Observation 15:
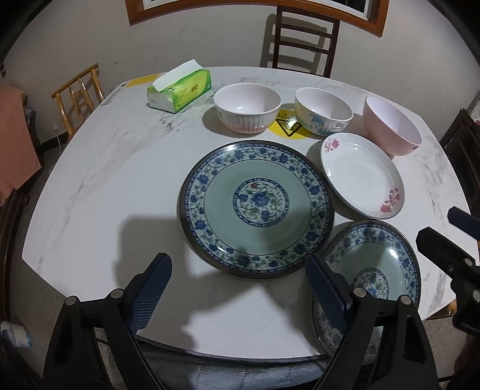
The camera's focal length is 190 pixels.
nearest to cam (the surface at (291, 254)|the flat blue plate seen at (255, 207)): surface at (291, 254)
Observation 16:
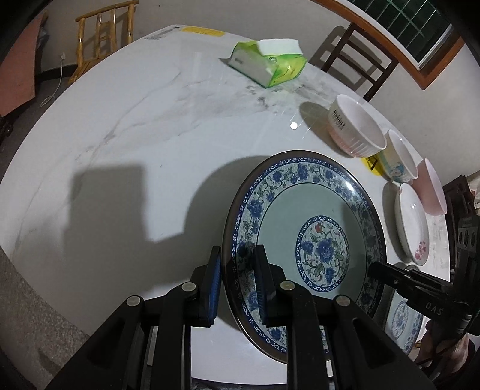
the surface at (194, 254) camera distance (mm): 153
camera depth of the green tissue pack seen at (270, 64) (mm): 237
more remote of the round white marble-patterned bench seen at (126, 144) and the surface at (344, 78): surface at (344, 78)
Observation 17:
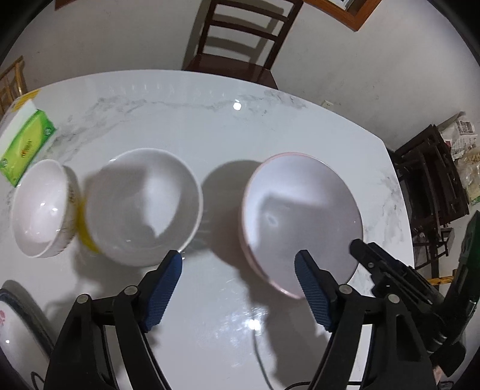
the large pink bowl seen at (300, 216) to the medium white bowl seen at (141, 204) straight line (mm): 204
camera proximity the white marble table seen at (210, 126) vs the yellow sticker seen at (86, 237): yellow sticker
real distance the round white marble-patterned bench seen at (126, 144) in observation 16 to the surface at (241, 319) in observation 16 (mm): 205
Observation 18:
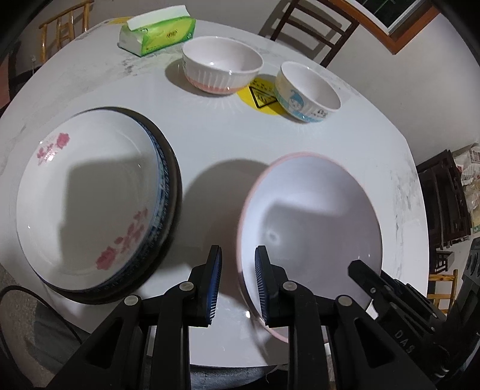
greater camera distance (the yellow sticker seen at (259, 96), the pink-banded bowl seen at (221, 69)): yellow sticker
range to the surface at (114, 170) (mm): 156
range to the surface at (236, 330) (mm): 155
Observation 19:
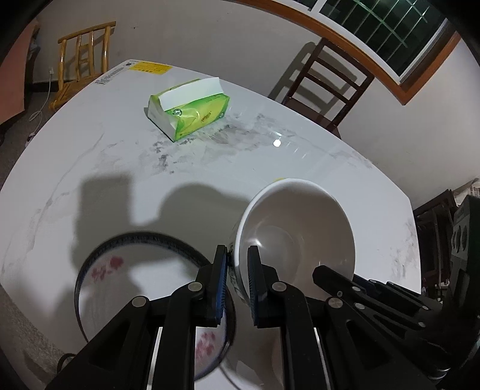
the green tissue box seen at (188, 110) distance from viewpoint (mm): 273
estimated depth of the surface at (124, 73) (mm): 354
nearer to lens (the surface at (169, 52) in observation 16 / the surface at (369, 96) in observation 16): surface at (169, 52) in observation 16
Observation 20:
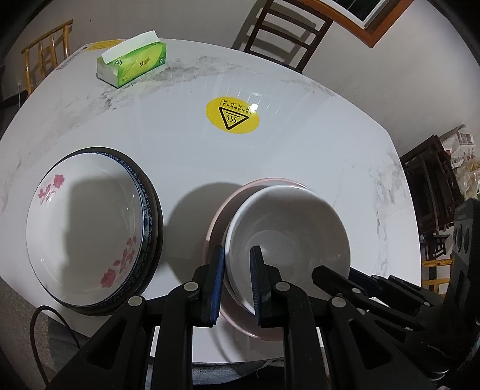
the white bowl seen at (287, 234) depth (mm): 182
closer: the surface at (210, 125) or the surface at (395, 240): surface at (210, 125)
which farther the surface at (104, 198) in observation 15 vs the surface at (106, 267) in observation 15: surface at (104, 198) in observation 15
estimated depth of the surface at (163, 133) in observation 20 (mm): 246
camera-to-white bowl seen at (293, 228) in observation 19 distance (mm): 177
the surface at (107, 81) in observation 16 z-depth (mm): 204
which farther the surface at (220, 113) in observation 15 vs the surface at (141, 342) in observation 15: surface at (220, 113) in observation 15
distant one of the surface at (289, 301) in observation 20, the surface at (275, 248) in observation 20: surface at (275, 248) in observation 20
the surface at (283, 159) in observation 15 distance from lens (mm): 263
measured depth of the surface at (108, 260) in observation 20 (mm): 158
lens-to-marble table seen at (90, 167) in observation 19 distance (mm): 230
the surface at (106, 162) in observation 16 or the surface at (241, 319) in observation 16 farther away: surface at (106, 162) in observation 16
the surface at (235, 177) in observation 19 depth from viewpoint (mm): 310
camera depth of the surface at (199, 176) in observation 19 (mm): 289
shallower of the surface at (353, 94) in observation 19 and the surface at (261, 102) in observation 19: surface at (261, 102) in observation 19
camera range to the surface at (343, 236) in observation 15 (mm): 198
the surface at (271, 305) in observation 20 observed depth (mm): 69
